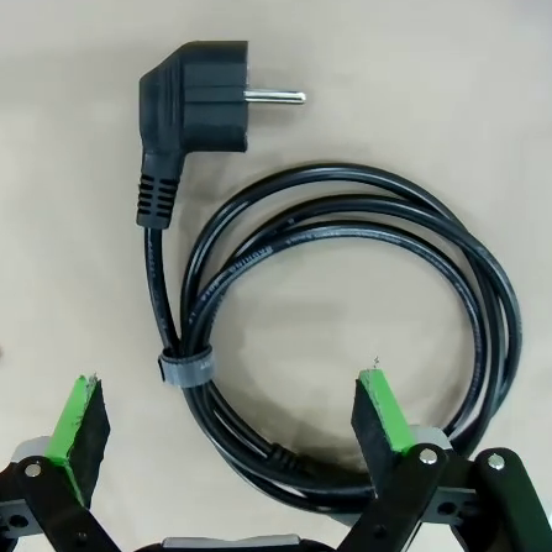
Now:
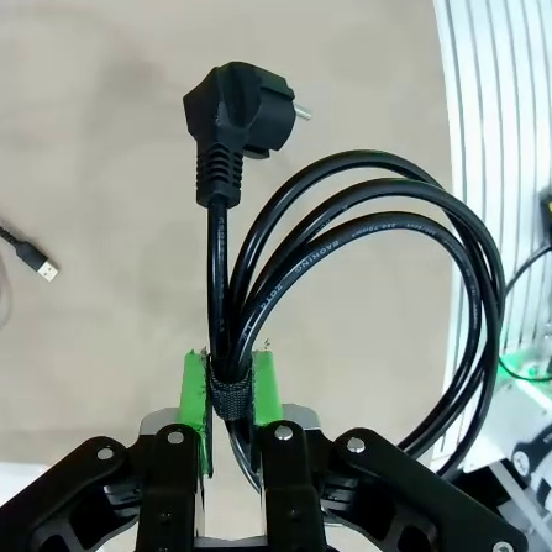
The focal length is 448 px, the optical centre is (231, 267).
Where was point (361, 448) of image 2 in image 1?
on the gripper
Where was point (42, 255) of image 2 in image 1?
out of view
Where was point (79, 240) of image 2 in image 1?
[20, 316]
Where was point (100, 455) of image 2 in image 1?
on the gripper
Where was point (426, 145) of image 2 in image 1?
out of view
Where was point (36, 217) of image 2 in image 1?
out of view
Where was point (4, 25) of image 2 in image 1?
out of view
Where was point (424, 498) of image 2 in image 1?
on the gripper
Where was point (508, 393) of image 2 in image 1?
out of view
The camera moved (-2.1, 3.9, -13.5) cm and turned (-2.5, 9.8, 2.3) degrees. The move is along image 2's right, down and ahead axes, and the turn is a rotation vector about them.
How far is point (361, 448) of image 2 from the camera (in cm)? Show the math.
In image 1: it moves with the camera, so can't triangulate
Depth by eye ~ 9.9 cm
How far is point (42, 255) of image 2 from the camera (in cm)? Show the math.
In image 1: out of view, so can't triangulate
Depth by eye ~ 30.8 cm
